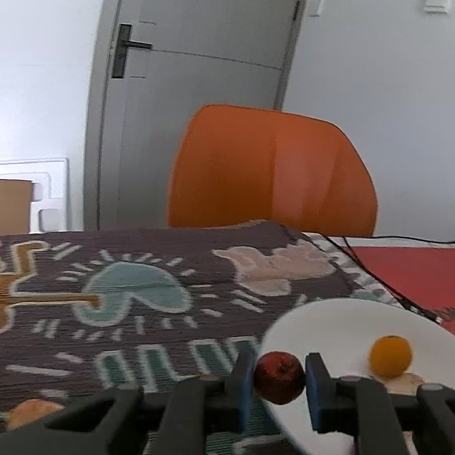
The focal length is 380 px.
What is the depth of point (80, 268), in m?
0.37
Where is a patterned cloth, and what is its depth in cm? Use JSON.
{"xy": [60, 289], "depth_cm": 32.3}
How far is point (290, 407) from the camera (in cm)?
23.9
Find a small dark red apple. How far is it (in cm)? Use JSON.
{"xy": [279, 377], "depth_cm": 12.5}
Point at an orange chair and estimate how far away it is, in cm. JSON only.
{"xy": [271, 174], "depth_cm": 80.7}
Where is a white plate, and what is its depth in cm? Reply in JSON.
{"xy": [336, 325], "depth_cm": 33.3}
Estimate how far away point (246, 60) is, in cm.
151.0
